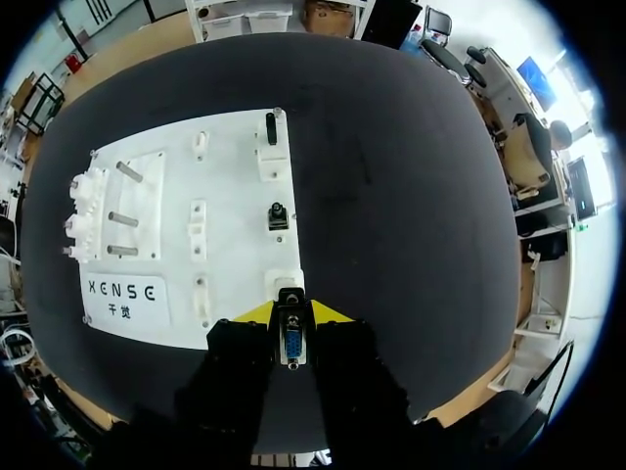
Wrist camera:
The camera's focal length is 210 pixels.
**please estimate depth for the point at (380, 289)
Round it. Say it as you would aloud.**
twenty centimetres

**What's the range from the camera to the point at (238, 236)? Round it. Say it as you would aloud.**
eighteen centimetres

**Who's closer to the camera, the point at (168, 104) or the point at (197, 355)?**
the point at (197, 355)

**Camera distance of the point at (253, 118)? Round it. Say it as you would aloud.**
twenty centimetres

**Tell me if the point at (355, 102) is nearer to the camera than 10 centimetres.**
nope

